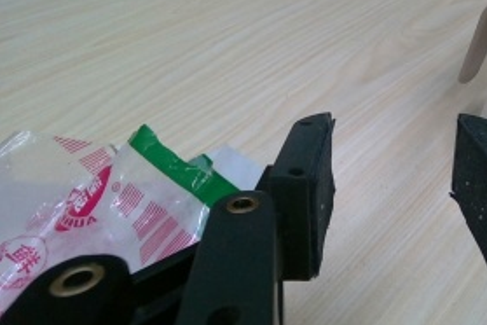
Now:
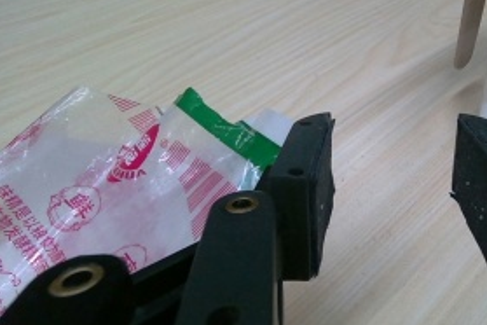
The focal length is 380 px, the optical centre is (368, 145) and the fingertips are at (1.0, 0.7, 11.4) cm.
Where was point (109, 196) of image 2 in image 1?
[56, 247]
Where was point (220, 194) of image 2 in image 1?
[174, 244]
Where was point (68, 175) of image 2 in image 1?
[12, 226]
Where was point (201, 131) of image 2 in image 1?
[156, 173]
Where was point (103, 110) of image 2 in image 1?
[49, 153]
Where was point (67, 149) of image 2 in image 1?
[10, 197]
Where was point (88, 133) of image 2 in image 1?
[33, 178]
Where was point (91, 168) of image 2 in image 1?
[38, 216]
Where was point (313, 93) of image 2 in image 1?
[283, 115]
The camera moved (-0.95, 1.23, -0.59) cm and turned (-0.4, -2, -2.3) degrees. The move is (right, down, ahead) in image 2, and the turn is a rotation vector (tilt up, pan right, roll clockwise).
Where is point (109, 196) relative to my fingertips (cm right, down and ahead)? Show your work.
Match in image 1: (56, 247)
Lens distortion: small
Corrected for the turn = (56, 247) rotated by (0.4, 2, 2.3) degrees = (74, 229)
Shift in x = 74 - 109 = -35 px
Pixels from centre = 74 - 368 = -294 px
Depth = (focal length * move right - pixels from centre * move ahead) / shift = (380 * (-0.95) - (-294) * (-0.59)) / (-35) = (-361 - 173.46) / (-35) = -534.46 / (-35) = 15.3 cm
Right of the camera = (x - centre x) * depth / focal length = (109 - 368) * 15.3 / 380 = -10.4 cm
Down from the camera = (y - centre y) * depth / focal length = (196 - 145) * 15.3 / 380 = 2.1 cm
From the fingertips = (right, down, depth) - fingertips = (-10.4, 2.1, 15.3) - (1.0, 0.7, 11.4) = (-11.4, 1.4, 3.9) cm
If I closed now, would that point be between the fingertips? no
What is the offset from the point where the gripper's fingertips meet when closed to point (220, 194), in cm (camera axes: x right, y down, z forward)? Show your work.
Match in image 1: (174, 244)
Lens distortion: small
Corrected for the turn = (174, 244) rotated by (0.4, 2, 2.3) degrees = (187, 232)
Shift in y = 232 - 194 = 38 px
Pixels from centre = 232 - 145 = 87 px
Depth = (focal length * move down - pixels from centre * move ahead) / shift = (380 * 1.23 - 87 * (-0.59)) / 38 = (467.4 - (-51.33)) / 38 = 518.73 / 38 = 13.7 cm
Right of the camera = (x - centre x) * depth / focal length = (220 - 368) * 13.7 / 380 = -5.3 cm
Down from the camera = (y - centre y) * depth / focal length = (194 - 145) * 13.7 / 380 = 1.8 cm
From the fingertips = (right, down, depth) - fingertips = (-5.3, 1.8, 13.7) - (1.0, 0.7, 11.4) = (-6.3, 1.1, 2.3) cm
If I closed now, would that point be between the fingertips? no
